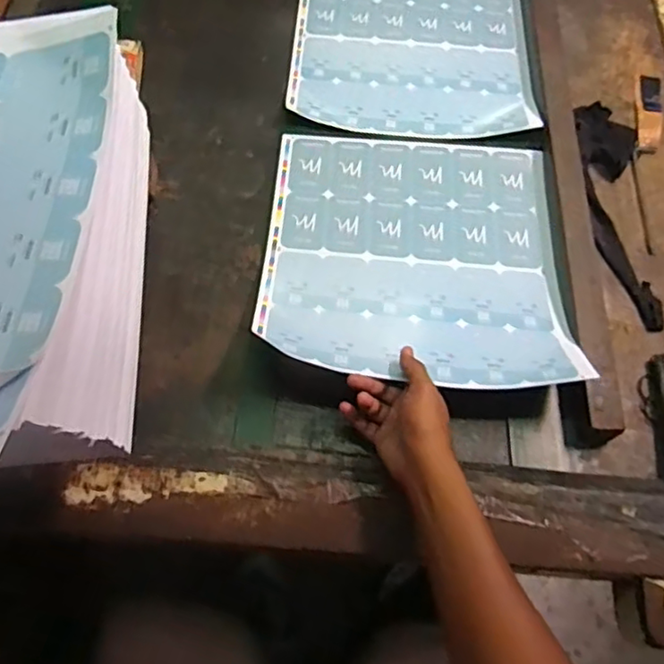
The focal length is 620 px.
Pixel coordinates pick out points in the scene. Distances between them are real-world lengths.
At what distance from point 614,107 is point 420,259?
0.42 meters

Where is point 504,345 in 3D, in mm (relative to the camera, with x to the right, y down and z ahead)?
(191, 15, 691)

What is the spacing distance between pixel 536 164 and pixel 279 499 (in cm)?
56.7

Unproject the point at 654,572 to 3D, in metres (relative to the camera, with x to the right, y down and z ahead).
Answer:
(0.310, 0.231, 0.601)

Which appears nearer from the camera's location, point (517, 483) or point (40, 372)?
point (40, 372)

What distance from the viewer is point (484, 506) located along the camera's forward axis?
2.054 ft

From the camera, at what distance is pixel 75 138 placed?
455mm

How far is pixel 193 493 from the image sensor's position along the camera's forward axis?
0.62m

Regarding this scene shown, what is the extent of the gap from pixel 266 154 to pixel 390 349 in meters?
0.35

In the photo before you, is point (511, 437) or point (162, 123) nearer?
point (511, 437)

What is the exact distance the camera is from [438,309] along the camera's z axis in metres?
0.72

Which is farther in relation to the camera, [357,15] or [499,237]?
[357,15]

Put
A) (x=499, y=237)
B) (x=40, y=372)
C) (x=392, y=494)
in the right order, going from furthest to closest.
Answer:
(x=499, y=237)
(x=392, y=494)
(x=40, y=372)

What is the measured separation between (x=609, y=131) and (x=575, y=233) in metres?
0.21

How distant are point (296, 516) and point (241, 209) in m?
0.40

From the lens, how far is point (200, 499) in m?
0.61

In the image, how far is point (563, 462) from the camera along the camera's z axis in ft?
2.19

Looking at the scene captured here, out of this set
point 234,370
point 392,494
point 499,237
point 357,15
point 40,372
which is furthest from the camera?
point 357,15

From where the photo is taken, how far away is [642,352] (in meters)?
0.73

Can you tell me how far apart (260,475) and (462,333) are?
272mm

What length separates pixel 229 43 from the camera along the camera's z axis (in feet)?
3.14

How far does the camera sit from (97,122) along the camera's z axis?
45.9 cm

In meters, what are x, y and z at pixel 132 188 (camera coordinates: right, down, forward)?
(-0.185, -0.133, 0.569)
